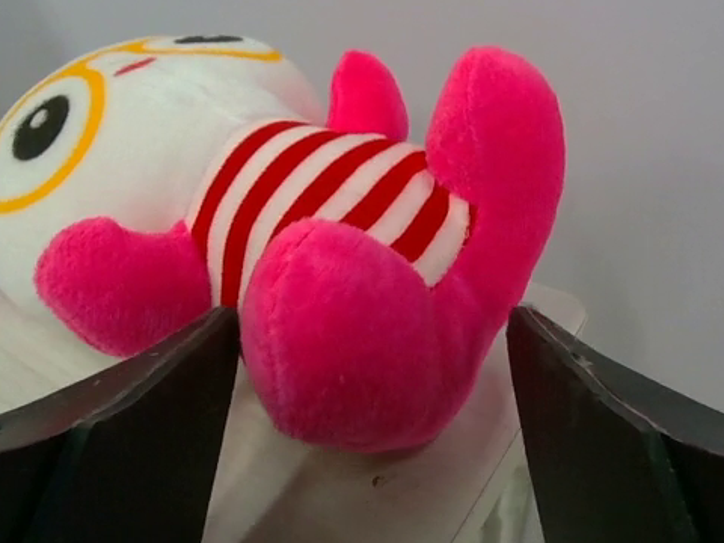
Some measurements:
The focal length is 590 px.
- Depth to the surface at (507, 361), please. No need to be exact.
- Close to 7 inches.
- Tell me: the surface at (533, 56) or the surface at (62, 341), which is nearer the camera?
- Going with the surface at (62, 341).
- what depth is the surface at (296, 242) at
No need to be exact.
- 4 inches or so.
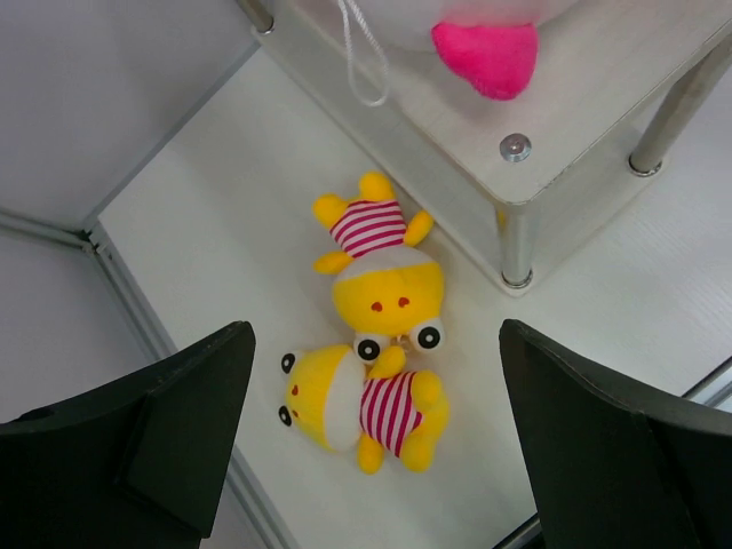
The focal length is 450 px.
- Depth to the surface at (692, 247), please. No need to be exact.
- Close to 18 inches.
- Tell me: the surface at (567, 442) or the surface at (531, 390), which is nearer the camera?
- Going with the surface at (567, 442).
- what depth is the surface at (321, 37) at
No need to be exact.
- 8 inches or so.
